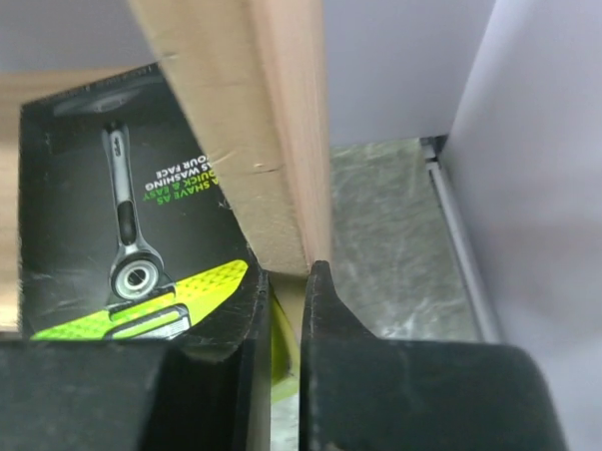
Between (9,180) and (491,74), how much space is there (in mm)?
417

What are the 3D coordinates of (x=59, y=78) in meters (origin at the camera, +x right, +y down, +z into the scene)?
(-0.170, -0.104, 0.273)

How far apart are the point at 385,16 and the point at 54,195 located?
0.325 m

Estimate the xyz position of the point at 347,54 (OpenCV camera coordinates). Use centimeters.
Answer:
(4.8, -17.6, 40.0)

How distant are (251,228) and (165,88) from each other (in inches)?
5.45

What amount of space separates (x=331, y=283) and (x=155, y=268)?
8.1 cm

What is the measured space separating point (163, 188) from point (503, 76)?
1.092 feet

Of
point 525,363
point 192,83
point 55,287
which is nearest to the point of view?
point 525,363

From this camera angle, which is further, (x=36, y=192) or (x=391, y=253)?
(x=391, y=253)

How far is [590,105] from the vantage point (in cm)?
25.3

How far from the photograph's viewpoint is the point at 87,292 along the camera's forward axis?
158 mm

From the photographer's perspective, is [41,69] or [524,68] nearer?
[524,68]

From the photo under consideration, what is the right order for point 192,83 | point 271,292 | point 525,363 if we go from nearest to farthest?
1. point 525,363
2. point 192,83
3. point 271,292

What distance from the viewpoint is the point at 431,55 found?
406 mm

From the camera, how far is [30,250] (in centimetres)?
16.9

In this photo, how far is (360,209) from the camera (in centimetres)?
46.6

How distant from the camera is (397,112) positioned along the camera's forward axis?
472mm

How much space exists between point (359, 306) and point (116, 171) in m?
0.295

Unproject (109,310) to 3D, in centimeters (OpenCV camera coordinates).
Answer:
(-7.5, 3.3, 15.4)

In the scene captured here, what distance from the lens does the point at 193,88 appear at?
2.60 inches

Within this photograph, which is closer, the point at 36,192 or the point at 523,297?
the point at 36,192

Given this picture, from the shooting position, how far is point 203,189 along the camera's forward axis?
0.175m

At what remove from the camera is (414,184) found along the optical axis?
1.561 feet
